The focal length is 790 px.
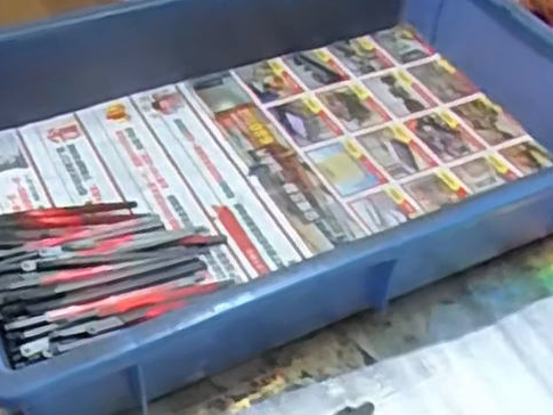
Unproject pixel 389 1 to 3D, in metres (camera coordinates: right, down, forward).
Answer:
(0.095, -0.173, 0.676)

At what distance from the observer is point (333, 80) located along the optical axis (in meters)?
0.641

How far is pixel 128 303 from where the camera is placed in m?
0.426

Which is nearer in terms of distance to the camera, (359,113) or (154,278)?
(154,278)

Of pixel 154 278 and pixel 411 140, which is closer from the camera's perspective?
pixel 154 278

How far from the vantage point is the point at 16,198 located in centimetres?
52.8

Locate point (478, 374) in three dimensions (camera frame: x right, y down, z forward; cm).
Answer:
(11.3, 9.4, 44.1)

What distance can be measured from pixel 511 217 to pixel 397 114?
0.177 meters

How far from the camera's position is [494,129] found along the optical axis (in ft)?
1.992

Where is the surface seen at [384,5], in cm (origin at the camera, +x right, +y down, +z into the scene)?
(9.1, -17.0, 67.6)

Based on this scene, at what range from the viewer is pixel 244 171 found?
56.3 cm

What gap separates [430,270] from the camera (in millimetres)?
478

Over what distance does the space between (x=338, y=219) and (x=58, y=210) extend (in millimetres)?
185

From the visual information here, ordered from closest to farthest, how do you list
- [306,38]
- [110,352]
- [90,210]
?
[110,352] < [90,210] < [306,38]

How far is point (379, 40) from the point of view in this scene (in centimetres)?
68.6

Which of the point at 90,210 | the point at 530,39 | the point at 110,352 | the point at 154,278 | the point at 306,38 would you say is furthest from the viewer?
the point at 306,38

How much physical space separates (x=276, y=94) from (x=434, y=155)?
0.136 meters

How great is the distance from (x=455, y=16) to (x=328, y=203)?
0.734 ft

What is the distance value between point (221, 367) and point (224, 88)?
26.8 cm

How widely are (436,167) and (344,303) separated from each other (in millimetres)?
178

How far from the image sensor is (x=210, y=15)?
1.984ft

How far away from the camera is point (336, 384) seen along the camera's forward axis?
0.433m

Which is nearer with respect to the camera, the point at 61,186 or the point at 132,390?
the point at 132,390
